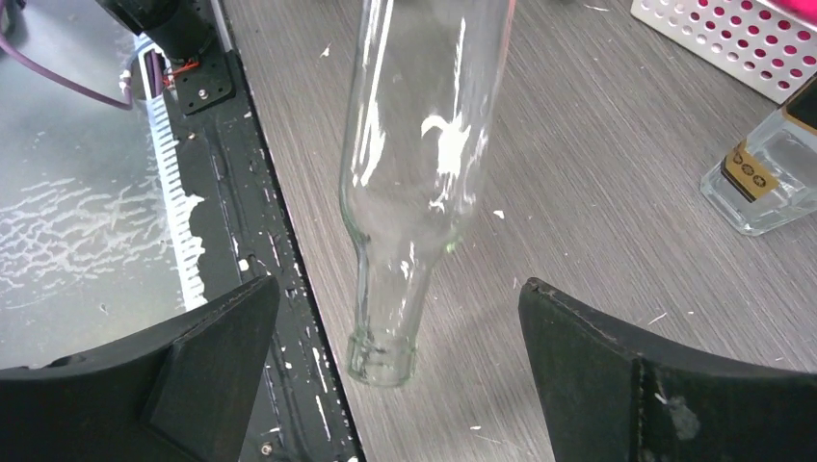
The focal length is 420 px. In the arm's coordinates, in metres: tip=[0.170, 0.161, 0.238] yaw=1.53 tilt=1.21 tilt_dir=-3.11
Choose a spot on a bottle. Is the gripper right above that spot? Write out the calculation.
Bottle: at (418, 141)
Where the gripper would land: (447, 339)
Error right in the picture ≈ 0.004 m
Error up in the picture ≈ 0.083 m
Picture right, in the arm's axes = (cos(yaw), sin(yaw)) = (cos(1.53), sin(1.53)) = (0.041, 0.999)
Picture up, in the arm's axes = (-sin(yaw), cos(yaw)) = (-0.999, 0.041)
Move = error right * picture right + error up * picture up = 0.004 * (0.041, 0.999) + 0.083 * (-0.999, 0.041) = (-0.083, 0.007) m
New position = tip + move = (0.170, 0.161) + (-0.083, 0.007) = (0.087, 0.168) m
Distance to move = sqrt((-0.083)^2 + 0.007^2) = 0.083 m
Lined up (within 0.02 m)? 0.083 >= 0.02, so no
